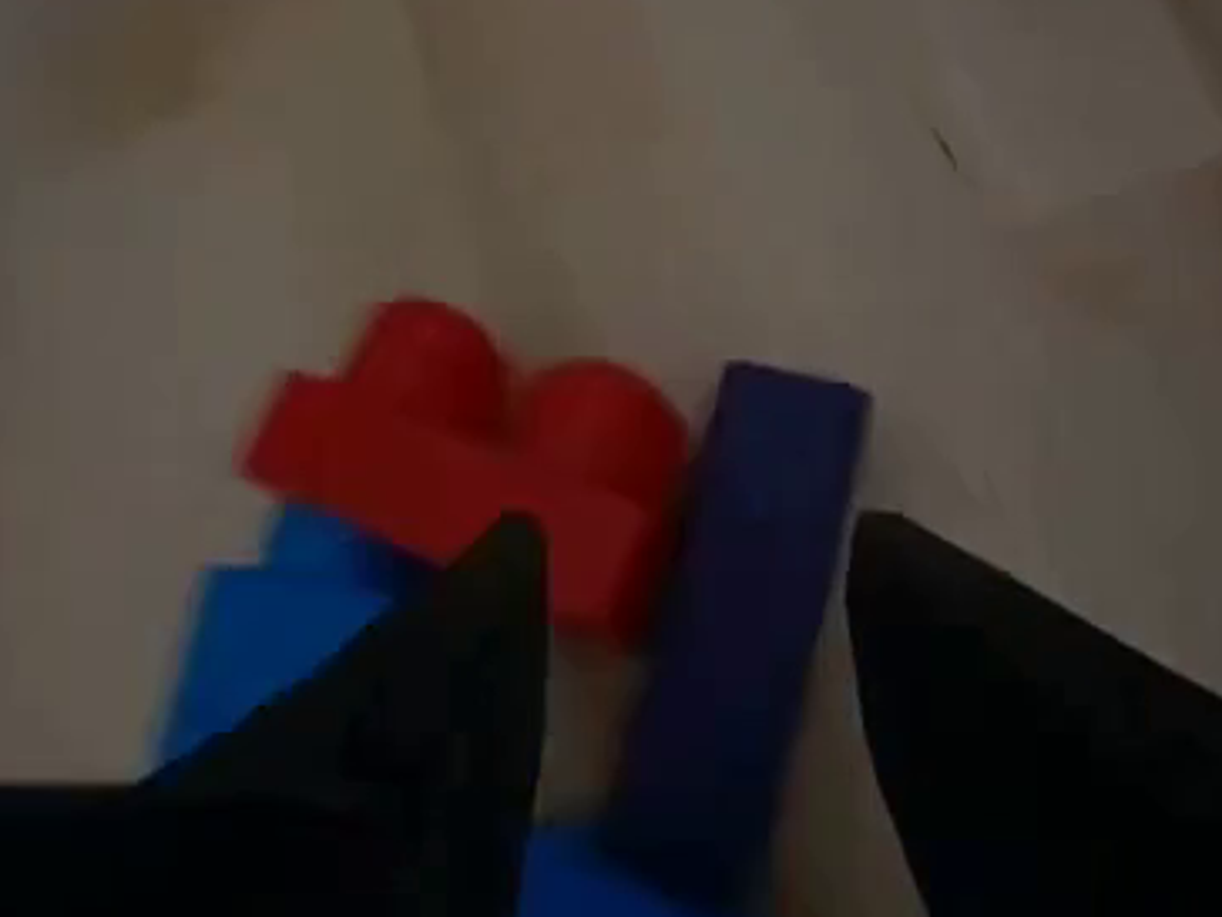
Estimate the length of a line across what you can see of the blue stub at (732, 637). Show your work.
Physical span ≈ 2.2 cm
Endpoints: (663, 621), (807, 654)
Span in the image = sqrt((807 - 663)^2 + (654 - 621)^2) = 148 px
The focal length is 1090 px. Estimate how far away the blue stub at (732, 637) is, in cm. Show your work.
Depth = focal length * physical span / span in the image = 1090 * 2.2 / 148 = 16.2 cm
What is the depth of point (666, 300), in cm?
19.8
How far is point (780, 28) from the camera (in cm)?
21.0
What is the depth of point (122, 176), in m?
0.23
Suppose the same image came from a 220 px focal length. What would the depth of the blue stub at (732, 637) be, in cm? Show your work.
Depth = focal length * physical span / span in the image = 220 * 2.2 / 148 = 3.3 cm
